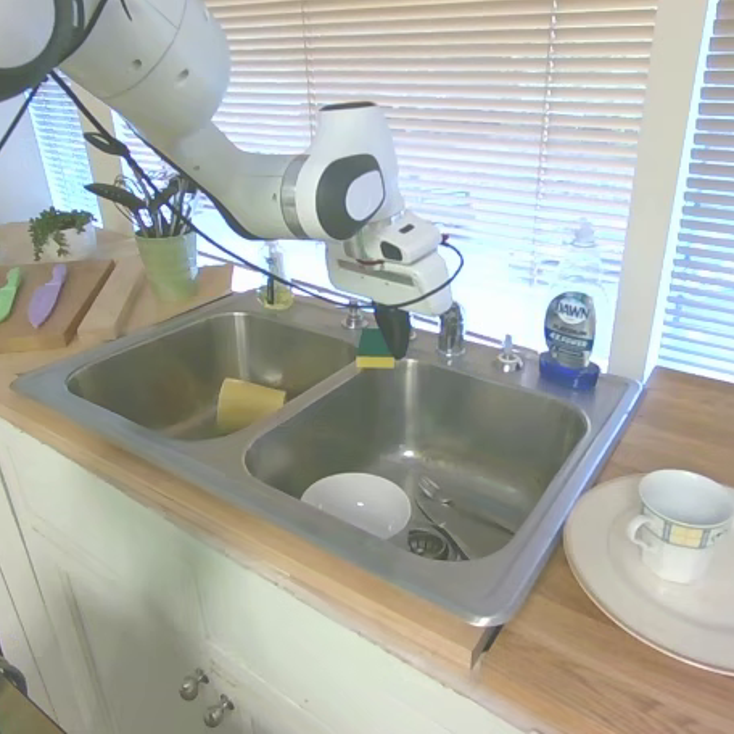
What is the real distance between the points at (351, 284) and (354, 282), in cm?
0.9
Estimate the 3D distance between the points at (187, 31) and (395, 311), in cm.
44.7
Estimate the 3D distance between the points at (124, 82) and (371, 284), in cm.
42.6
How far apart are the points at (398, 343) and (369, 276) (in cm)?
10.6
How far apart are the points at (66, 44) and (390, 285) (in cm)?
49.1
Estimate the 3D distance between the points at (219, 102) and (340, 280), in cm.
38.9
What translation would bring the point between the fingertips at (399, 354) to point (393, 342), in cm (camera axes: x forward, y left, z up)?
-2.5, 1.0, 1.8
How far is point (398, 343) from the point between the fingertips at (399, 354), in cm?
3.4
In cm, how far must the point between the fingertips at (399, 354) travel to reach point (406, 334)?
4.0
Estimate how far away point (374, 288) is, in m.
0.82
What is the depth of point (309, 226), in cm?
65.9
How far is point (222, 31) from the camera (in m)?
0.49
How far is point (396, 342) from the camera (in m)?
0.86
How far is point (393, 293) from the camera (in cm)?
80.0
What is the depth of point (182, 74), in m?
0.46
